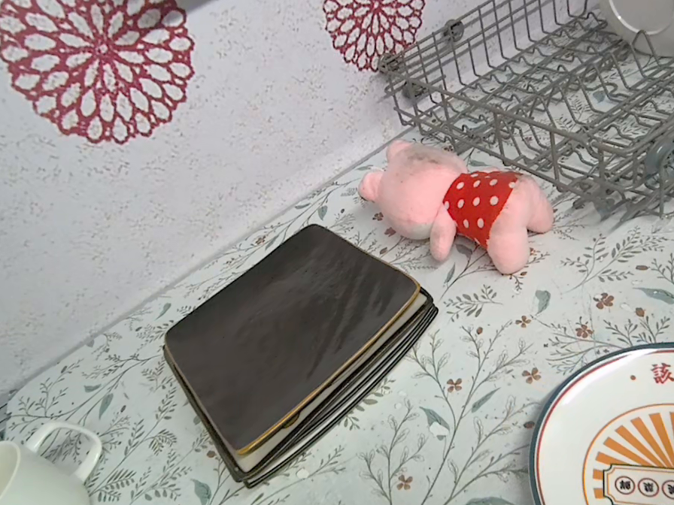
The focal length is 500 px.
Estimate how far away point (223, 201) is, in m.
0.738
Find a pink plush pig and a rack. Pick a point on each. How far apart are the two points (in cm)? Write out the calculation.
Pink plush pig: at (438, 200), depth: about 52.3 cm
Rack: at (529, 87), depth: about 74.0 cm
Difference in the image plane: about 24.6 cm
Depth difference = 74.0 - 52.3 = 21.7 cm
Distance = sqrt(difference in the image plane^2 + depth difference^2) = sqrt(24.6^2 + 21.7^2) = 32.8 cm
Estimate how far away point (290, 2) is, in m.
0.681
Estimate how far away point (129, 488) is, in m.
0.469
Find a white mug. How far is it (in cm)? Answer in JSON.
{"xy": [12, 503], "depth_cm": 39.2}
